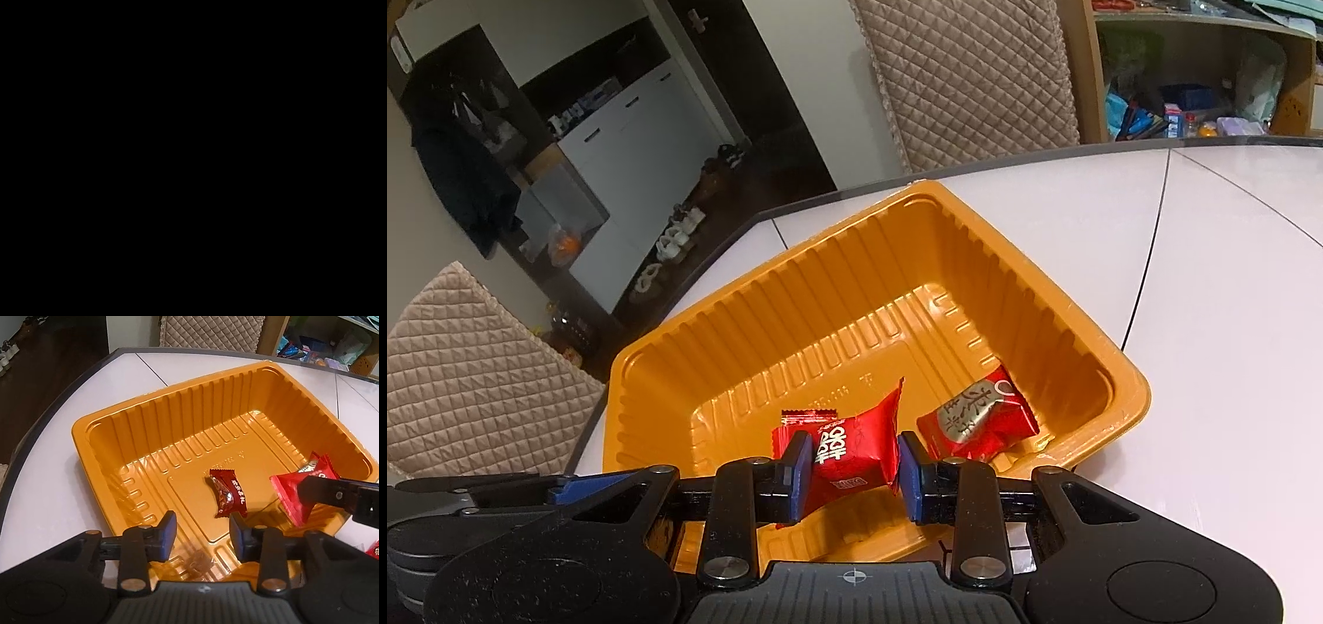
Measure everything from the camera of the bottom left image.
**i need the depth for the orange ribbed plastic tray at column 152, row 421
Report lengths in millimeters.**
Approximately 250mm.

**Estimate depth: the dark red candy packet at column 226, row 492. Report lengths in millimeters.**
Approximately 241mm.

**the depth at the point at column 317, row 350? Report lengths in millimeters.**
Approximately 1004mm.

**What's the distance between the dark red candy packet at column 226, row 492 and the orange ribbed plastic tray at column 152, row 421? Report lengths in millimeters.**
Approximately 107mm.

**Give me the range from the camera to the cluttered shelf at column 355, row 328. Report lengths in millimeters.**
Approximately 881mm.

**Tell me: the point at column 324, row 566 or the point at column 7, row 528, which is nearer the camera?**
The point at column 324, row 566.

